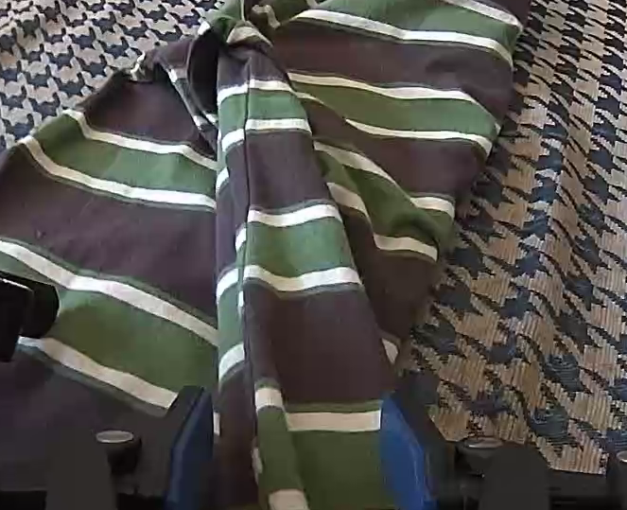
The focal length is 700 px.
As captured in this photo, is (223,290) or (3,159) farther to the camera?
(3,159)

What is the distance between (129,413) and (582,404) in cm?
14.0

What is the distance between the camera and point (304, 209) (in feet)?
0.763

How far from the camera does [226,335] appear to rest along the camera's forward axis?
196mm

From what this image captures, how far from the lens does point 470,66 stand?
0.335m

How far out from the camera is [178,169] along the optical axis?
0.961 feet

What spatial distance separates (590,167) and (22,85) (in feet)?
0.992

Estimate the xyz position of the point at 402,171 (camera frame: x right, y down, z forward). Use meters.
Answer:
(0.037, -0.034, 0.289)

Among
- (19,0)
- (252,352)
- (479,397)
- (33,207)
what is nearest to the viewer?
(252,352)

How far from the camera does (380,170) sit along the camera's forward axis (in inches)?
10.49

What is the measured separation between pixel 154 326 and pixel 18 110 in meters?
0.190

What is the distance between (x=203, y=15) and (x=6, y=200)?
19.6cm

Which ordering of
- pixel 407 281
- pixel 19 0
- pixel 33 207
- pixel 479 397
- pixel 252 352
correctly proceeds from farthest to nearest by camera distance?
pixel 19 0
pixel 33 207
pixel 407 281
pixel 479 397
pixel 252 352

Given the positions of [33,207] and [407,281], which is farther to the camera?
[33,207]

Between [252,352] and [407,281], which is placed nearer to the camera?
[252,352]

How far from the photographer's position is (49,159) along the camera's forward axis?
0.997 feet

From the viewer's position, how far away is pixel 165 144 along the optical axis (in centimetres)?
31.3

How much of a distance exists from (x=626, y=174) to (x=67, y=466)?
0.943 ft

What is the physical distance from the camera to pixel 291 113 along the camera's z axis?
270 millimetres

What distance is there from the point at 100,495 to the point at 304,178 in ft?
0.575

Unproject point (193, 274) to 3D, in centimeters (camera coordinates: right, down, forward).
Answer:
(-4.1, 0.7, 24.0)

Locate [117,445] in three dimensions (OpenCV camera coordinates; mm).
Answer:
(-27, 26, 92)

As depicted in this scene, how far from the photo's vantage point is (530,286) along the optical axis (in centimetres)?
24.5
